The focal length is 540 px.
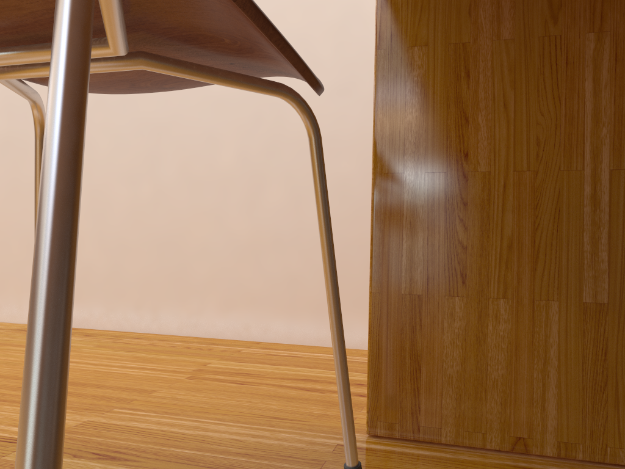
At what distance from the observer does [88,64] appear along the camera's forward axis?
178 mm

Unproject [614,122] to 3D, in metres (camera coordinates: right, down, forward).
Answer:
(0.32, -0.12, 0.58)

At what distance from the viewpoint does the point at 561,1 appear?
599 mm

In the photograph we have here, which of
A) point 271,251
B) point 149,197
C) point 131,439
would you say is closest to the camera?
point 131,439

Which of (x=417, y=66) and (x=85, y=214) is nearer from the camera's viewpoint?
(x=417, y=66)

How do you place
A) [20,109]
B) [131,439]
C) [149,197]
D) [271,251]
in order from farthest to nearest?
[20,109] → [149,197] → [271,251] → [131,439]

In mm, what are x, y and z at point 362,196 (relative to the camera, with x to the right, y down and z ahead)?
(114, -88, 1243)

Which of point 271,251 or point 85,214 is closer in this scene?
point 271,251

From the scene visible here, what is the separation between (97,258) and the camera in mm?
1431

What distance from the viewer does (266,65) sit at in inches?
16.3

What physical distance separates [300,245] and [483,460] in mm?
765

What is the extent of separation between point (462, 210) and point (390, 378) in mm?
212

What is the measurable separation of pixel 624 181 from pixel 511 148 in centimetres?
12

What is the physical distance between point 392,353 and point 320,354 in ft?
1.77

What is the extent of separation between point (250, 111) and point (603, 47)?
88cm

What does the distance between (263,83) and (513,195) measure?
0.32 m

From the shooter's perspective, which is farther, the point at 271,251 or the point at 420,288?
the point at 271,251

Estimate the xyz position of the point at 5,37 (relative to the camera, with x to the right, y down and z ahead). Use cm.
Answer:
(-21, -13, 36)

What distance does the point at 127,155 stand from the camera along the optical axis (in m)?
1.42

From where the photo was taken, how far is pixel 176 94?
1388 mm

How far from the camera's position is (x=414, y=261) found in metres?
0.63

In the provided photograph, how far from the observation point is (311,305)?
4.15 feet

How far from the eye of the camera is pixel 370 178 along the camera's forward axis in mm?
1239
